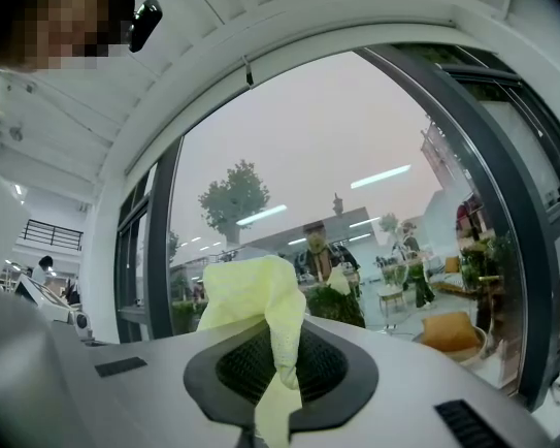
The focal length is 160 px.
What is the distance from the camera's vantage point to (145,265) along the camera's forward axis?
2.271 ft

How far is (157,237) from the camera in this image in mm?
803

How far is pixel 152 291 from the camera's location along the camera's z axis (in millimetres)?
663

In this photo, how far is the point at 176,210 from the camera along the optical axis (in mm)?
983

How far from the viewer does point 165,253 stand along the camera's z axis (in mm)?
821
